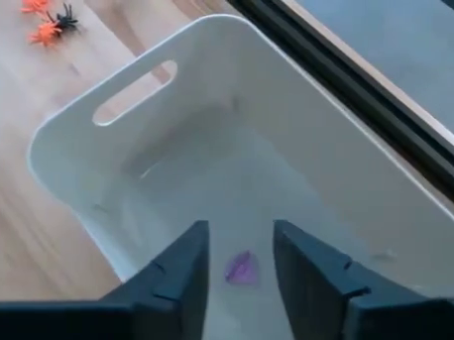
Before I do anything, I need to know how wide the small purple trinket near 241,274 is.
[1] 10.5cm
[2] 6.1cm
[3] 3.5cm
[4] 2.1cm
[4]
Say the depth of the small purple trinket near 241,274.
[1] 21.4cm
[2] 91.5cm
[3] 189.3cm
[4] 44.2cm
[1]
